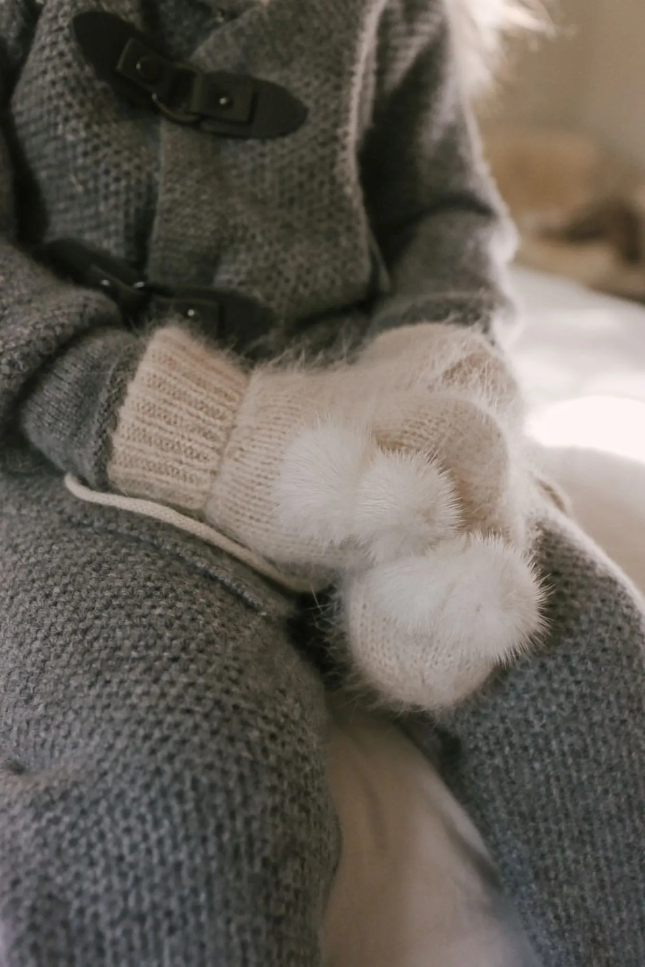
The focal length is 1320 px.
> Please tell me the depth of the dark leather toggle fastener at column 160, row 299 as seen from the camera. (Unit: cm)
49.7 cm
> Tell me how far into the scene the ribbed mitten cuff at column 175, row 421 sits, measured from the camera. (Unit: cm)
43.7 cm
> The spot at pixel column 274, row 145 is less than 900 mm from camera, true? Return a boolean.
true
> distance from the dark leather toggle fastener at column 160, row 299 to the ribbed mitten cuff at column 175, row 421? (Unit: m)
0.079 m
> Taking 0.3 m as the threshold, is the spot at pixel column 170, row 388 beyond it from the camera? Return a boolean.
true
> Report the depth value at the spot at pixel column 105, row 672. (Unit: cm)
39.6 cm
